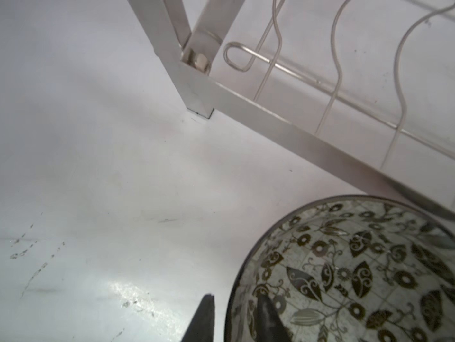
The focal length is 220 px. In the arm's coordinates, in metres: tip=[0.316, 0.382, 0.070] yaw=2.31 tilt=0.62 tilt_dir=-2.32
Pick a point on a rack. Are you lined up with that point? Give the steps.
Rack: at (186, 50)
Going straight down, the gripper lands at: (235, 308)
Error right in the picture ~ -0.023 m
Error up in the picture ~ 0.106 m
Picture right, in the arm's axes = (cos(yaw), sin(yaw)) = (cos(2.31), sin(2.31)) = (-0.674, 0.739)
Picture up, in the arm's axes = (-sin(yaw), cos(yaw)) = (-0.739, -0.674)
Move = error right * picture right + error up * picture up = -0.023 * (-0.674, 0.739) + 0.106 * (-0.739, -0.674) = (-0.063, -0.088) m
Target = tip + move = (0.316, 0.382) + (-0.063, -0.088) = (0.253, 0.294) m
Length of the move = sqrt((-0.063)**2 + (-0.088)**2) = 0.108 m
Lined up (within 0.02 m)? 0.108 >= 0.02, so no
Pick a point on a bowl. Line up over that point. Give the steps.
Bowl: at (381, 293)
Going straight down, the gripper lands at: (235, 308)
Error right in the picture ~ 0.081 m
Error up in the picture ~ -0.001 m
Picture right, in the arm's axes = (cos(yaw), sin(yaw)) = (cos(2.31), sin(2.31)) = (-0.674, 0.739)
Picture up, in the arm's axes = (-sin(yaw), cos(yaw)) = (-0.739, -0.674)
Move = error right * picture right + error up * picture up = 0.081 * (-0.674, 0.739) + (-0.001) * (-0.739, -0.674) = (-0.054, 0.061) m
Target = tip + move = (0.316, 0.382) + (-0.054, 0.061) = (0.262, 0.443) m
Length of the move = sqrt((-0.054)**2 + 0.061**2) = 0.081 m
Already lined up (within 0.02 m)? 0.081 >= 0.02, so no
